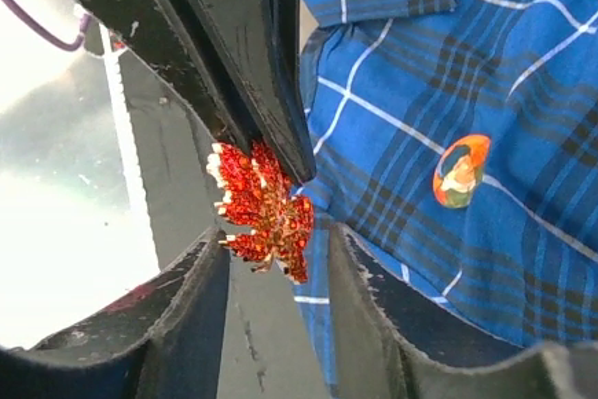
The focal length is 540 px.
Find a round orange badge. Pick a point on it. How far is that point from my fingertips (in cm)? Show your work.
Where the fingertips would meet: pixel (277, 236), depth ≈ 14.9 cm
Round orange badge: pixel (461, 168), depth ≈ 29.8 cm
Ahead = object depth - fingertip depth = 29.8 - 14.9 = 14.9 cm
Right of the fingertips ≈ 9.8 cm
Down from the fingertips ≈ -1.7 cm
Total distance = sqrt(ahead^2 + right^2 + down^2) = sqrt(14.9^2 + 9.8^2 + (-1.7)^2) = 17.9 cm
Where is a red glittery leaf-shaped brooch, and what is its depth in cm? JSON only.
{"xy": [261, 205], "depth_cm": 14.0}
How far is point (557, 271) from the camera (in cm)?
23.2
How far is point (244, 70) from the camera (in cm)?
12.8
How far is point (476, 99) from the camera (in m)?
0.31
